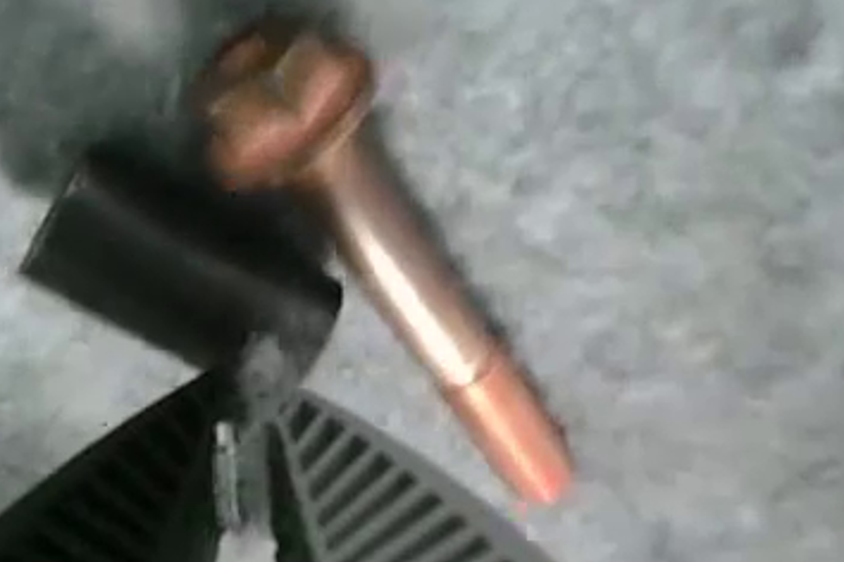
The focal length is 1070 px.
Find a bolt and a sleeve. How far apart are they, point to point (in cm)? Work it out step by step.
Bolt: pixel (370, 236), depth ≈ 11.8 cm
Sleeve: pixel (175, 272), depth ≈ 11.9 cm
Gap in the image plane ≈ 2.2 cm
Depth gap = 11.9 - 11.8 = 0.1 cm
Straight-line distance = sqrt(gap in the image plane^2 + depth gap^2) = sqrt(2.2^2 + 0.1^2) = 2.2 cm
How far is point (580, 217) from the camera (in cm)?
12.4
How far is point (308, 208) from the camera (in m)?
0.119
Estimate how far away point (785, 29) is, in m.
0.110
